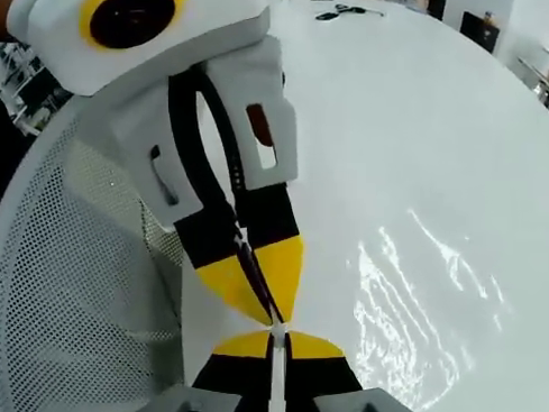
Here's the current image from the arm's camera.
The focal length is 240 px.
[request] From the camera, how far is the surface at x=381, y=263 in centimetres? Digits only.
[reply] 18.6
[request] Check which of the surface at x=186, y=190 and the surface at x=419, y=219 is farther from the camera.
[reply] surface at x=419, y=219
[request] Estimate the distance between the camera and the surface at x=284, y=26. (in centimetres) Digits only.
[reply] 52.4
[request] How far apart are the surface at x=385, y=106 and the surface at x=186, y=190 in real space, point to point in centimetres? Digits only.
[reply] 32.0
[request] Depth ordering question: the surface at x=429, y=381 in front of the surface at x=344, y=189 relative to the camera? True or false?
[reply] true
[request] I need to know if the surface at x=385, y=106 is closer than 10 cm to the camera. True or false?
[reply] false
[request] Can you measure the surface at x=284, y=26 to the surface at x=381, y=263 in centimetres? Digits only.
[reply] 65.3
